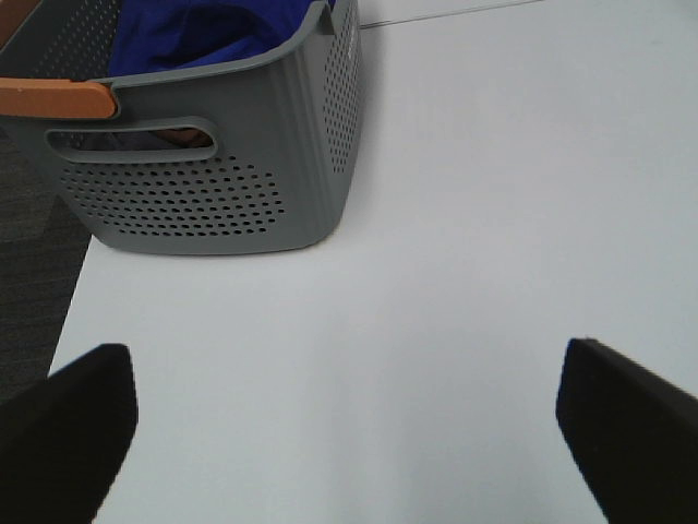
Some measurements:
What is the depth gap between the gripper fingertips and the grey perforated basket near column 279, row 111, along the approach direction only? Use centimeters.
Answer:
25.4 cm along the approach axis.
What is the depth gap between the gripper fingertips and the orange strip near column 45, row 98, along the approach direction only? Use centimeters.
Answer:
24.2 cm along the approach axis.
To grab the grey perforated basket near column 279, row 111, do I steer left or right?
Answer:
Looks like left.
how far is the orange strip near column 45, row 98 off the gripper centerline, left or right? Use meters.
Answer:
It comes to 0.181 m left.
